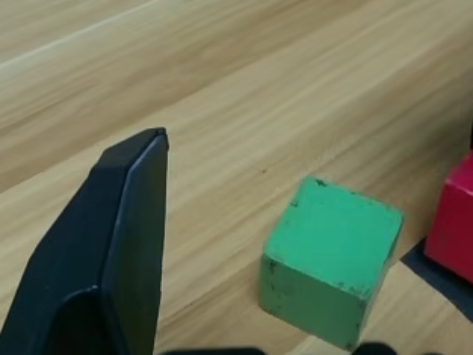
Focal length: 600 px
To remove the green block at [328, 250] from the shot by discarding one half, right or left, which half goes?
Right.

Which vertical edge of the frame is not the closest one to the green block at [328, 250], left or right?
Left.

